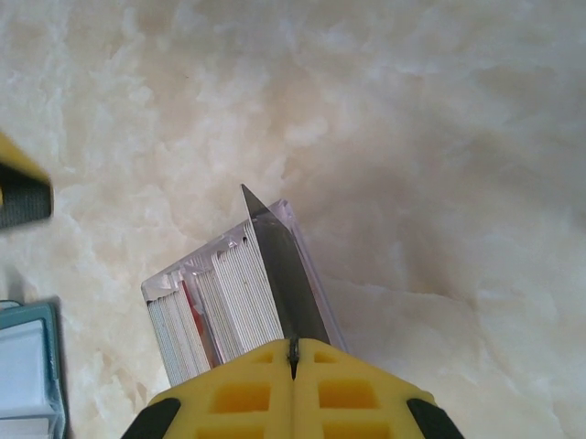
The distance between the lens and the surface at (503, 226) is 0.171 m.
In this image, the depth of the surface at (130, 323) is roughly 0.250 m.
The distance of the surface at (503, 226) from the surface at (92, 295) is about 0.271 m.
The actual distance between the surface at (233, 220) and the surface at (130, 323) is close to 0.108 m.
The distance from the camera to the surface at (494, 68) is 0.177 m.
